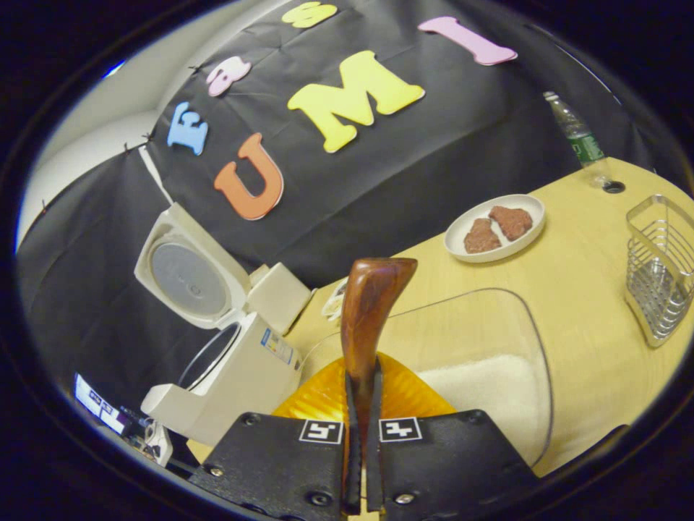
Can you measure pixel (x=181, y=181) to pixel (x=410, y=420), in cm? Around 101.8cm
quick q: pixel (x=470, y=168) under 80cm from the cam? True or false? True
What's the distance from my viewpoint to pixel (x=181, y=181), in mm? Around 687mm
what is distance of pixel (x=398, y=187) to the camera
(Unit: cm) Around 57.9cm
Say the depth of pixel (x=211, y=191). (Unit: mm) Around 706mm
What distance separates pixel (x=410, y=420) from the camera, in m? Around 0.061m
